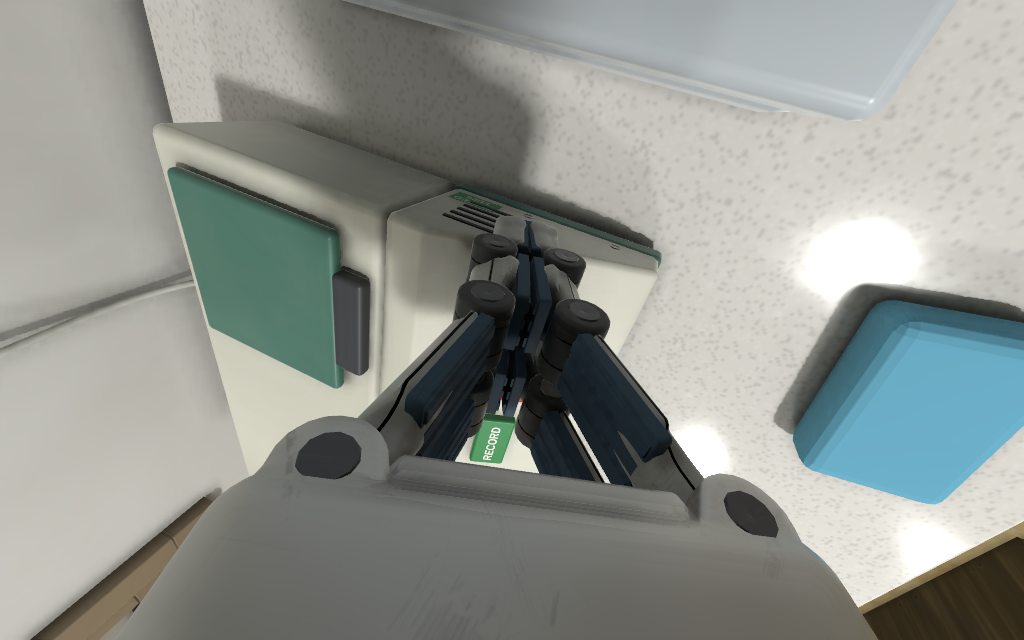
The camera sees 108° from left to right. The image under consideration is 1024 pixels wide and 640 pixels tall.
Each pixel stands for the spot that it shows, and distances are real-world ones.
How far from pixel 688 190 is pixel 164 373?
1.620ft

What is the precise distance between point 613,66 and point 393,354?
0.163 m

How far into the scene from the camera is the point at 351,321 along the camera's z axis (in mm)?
185

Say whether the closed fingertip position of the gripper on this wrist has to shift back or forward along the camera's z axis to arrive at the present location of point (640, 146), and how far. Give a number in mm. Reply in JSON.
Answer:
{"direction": "forward", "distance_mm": 40}

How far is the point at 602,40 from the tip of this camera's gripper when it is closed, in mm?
83

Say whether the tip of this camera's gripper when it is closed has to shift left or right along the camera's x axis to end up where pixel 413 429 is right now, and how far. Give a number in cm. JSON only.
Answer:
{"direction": "left", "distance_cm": 1.8}

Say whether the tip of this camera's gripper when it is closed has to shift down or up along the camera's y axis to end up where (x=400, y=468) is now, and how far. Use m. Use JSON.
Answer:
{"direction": "down", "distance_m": 0.033}

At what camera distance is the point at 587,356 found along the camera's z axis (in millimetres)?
86

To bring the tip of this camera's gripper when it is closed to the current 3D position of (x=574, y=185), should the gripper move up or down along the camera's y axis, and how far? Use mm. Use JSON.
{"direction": "up", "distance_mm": 64}

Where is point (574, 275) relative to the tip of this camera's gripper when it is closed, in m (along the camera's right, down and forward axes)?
(0.019, -0.003, -0.027)

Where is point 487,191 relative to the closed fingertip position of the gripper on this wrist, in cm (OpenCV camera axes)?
(-1.5, -6.3, 6.8)

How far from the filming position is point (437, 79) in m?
0.208

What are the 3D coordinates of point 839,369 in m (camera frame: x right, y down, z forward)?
(0.171, 0.026, 0.194)

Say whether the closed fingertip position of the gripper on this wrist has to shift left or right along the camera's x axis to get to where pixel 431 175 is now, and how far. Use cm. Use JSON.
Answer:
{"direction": "left", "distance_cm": 4.8}

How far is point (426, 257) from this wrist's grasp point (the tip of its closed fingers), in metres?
0.044

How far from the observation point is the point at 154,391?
37.4 centimetres

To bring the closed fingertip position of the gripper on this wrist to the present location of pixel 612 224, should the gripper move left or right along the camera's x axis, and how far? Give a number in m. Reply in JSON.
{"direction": "right", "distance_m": 0.056}

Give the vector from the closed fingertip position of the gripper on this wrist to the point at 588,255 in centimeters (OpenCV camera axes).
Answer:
(3.4, -1.8, 2.4)

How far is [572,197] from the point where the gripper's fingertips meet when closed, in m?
0.092

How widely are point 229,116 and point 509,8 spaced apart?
27.5 cm
